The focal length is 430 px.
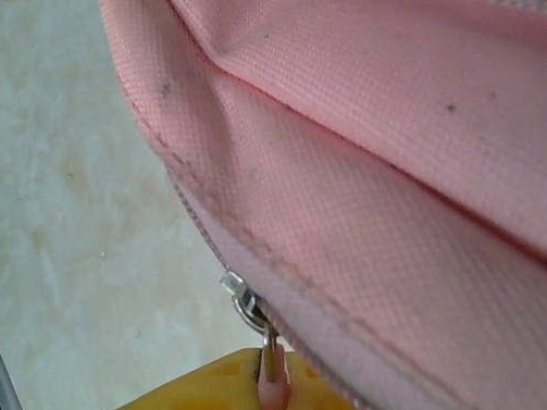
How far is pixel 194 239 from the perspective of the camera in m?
0.149

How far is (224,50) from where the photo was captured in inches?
2.89

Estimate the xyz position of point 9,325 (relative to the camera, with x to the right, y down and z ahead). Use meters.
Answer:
(-0.130, 0.060, 0.208)

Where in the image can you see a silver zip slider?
(243, 298)

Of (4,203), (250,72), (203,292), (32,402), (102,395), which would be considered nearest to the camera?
(250,72)

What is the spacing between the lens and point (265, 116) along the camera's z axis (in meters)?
0.067

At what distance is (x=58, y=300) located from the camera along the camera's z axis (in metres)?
0.188

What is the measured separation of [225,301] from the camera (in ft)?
0.454

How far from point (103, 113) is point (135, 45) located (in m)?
0.128

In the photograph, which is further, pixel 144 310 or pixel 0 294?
pixel 0 294

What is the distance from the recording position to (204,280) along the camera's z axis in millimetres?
144

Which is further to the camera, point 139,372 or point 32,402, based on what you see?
point 32,402

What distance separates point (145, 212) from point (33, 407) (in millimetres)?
110

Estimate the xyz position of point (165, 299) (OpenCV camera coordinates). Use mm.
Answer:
(-39, 34, 153)

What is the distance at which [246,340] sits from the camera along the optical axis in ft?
0.433

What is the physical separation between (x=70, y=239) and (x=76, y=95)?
2.63 inches

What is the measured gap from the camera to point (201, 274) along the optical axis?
0.476 ft

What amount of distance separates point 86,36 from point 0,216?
10.5 centimetres
